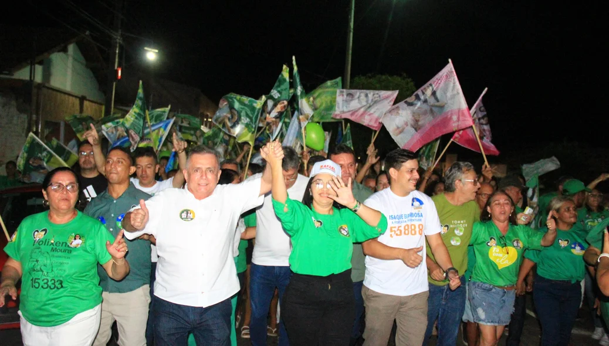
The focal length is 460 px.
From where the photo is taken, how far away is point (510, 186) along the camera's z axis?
692 cm

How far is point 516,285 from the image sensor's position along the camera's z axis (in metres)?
5.45

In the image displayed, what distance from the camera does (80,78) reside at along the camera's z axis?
952 inches

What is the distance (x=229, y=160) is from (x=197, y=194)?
3.14m

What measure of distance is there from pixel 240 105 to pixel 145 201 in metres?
4.03

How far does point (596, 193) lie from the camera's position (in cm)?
792

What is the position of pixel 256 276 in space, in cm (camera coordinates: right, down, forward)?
(-54, 117, 515)

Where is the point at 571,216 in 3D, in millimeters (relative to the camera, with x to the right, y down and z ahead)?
(3121, 512, 5355)

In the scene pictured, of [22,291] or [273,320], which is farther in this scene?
[273,320]

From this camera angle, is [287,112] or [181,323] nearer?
[181,323]

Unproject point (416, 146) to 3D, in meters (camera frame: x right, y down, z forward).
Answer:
(1.74, -0.41, 7.12)

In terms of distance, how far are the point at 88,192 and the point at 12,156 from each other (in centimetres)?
1561

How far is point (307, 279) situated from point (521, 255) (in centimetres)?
299

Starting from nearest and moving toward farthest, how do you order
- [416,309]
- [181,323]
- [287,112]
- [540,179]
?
1. [181,323]
2. [416,309]
3. [287,112]
4. [540,179]

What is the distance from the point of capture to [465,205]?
514 cm

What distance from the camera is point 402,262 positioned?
4.34 metres

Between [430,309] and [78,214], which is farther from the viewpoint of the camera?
[430,309]

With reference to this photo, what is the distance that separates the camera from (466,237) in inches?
197

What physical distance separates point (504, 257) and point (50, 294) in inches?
173

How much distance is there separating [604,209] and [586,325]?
1.95 metres

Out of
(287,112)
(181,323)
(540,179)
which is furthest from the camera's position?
(540,179)

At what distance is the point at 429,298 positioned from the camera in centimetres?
490

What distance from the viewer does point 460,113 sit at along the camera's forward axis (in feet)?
22.2
